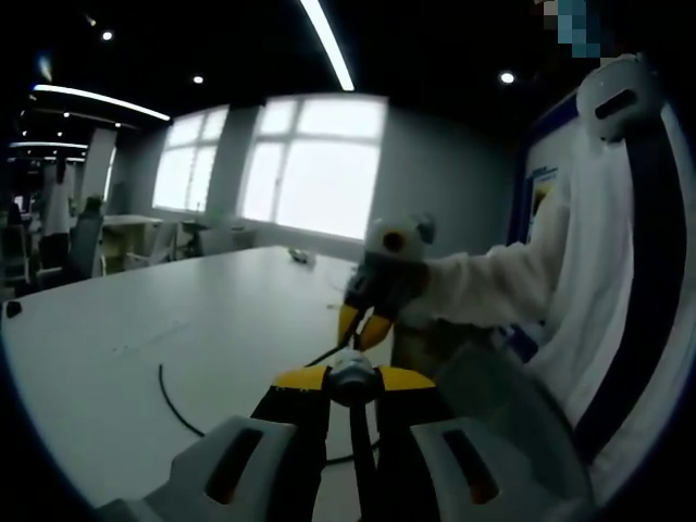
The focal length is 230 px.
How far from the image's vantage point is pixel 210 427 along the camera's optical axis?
0.253m

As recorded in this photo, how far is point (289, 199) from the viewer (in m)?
2.573

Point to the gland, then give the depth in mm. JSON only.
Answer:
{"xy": [350, 378], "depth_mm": 91}

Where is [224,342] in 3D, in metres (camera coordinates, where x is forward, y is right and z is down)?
(0.516, -0.334, 0.210)

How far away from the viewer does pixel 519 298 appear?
29.8 centimetres

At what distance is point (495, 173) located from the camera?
2.062 metres

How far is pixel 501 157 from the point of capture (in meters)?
2.008

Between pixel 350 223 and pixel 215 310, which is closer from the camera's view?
pixel 215 310

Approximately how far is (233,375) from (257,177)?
2722mm

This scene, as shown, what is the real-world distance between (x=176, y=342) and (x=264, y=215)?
2.438m

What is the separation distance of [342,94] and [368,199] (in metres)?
1.379

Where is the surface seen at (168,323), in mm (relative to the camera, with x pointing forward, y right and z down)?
(491, -528, 176)

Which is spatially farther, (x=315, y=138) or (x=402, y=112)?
(x=315, y=138)

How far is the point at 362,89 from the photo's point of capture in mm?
2161

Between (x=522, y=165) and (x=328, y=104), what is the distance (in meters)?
2.339

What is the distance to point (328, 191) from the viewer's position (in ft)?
8.141

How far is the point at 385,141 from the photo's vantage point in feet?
7.375

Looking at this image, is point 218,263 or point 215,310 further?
point 218,263
